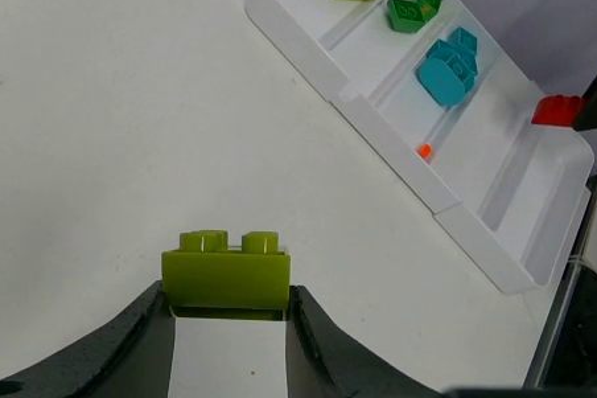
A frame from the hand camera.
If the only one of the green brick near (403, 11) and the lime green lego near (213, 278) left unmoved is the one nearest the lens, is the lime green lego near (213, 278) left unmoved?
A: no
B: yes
B
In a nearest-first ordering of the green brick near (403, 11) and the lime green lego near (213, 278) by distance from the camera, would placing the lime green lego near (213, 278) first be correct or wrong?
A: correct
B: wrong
A
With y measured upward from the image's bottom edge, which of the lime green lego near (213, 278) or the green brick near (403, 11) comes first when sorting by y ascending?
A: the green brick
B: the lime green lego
B
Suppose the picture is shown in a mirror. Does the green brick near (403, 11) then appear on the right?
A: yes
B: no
B
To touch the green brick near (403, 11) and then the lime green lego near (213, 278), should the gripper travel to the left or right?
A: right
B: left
B
